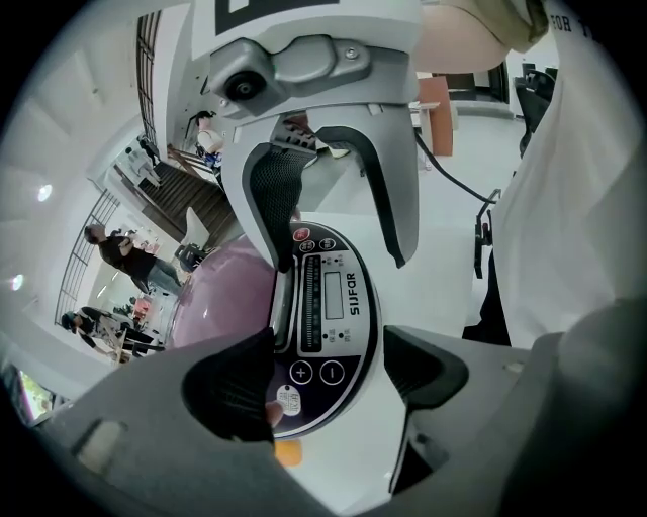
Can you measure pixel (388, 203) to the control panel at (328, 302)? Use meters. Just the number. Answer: 0.083
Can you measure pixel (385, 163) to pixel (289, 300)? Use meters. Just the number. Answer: 0.118
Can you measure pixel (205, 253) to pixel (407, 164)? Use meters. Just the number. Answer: 1.220
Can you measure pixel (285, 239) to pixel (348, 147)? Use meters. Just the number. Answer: 0.089
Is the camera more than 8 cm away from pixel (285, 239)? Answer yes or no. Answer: yes
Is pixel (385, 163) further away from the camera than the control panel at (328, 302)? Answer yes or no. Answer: no
